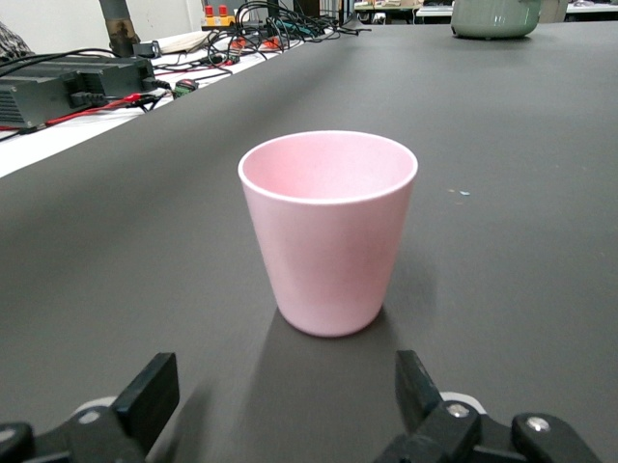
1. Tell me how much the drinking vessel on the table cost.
Can't tell from the photo.
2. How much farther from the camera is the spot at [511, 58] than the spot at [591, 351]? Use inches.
Approximately 25.3 inches.
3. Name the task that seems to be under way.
Probably reaching to grasp a cup.
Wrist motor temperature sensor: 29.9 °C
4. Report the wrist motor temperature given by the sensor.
29.9 °C
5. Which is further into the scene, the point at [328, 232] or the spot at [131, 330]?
The spot at [131, 330].
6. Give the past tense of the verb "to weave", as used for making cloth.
The past tense of "to weave" is "wove".
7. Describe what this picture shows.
A pink cup stands on a dark grey table in front of two black gripper fingers, with electronic boxes, tangled cables and a pale green object in the background.
